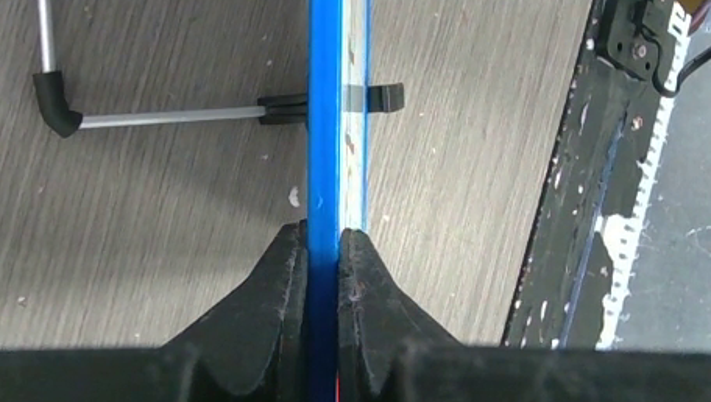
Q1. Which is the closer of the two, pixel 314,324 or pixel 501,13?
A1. pixel 314,324

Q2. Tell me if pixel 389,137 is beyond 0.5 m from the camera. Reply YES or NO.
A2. NO

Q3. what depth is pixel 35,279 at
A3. 0.267 m

